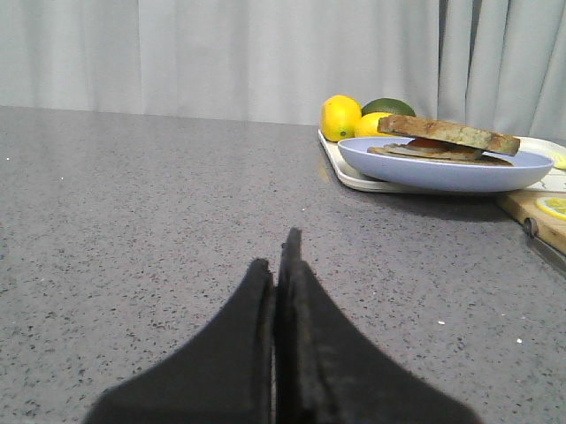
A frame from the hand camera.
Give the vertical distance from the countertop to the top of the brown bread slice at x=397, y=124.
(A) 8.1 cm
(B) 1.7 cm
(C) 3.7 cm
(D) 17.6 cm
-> A
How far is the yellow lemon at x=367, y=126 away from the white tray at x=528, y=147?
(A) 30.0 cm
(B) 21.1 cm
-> A
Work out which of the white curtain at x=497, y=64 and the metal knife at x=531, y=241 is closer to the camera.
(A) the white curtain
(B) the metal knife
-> B
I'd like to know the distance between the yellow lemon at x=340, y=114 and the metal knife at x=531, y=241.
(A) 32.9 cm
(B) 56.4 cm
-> A
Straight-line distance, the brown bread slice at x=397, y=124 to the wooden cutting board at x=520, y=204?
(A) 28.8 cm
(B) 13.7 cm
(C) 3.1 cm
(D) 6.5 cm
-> B
